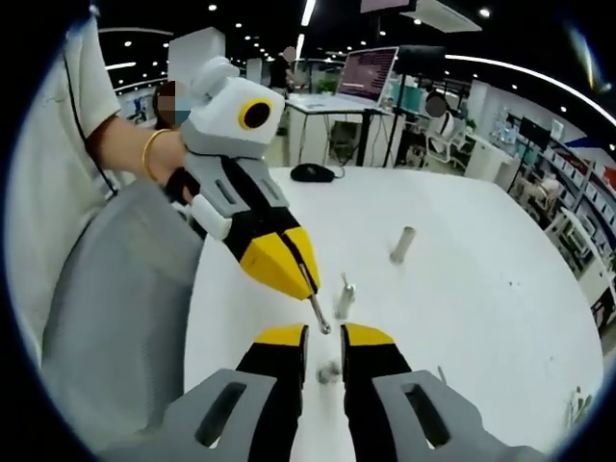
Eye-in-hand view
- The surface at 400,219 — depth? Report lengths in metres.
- 0.405m
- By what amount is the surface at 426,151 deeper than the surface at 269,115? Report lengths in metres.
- 1.788m
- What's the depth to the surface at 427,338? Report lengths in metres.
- 0.218m
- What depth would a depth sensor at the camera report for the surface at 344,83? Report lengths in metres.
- 0.688m
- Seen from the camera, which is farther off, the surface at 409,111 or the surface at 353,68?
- the surface at 409,111
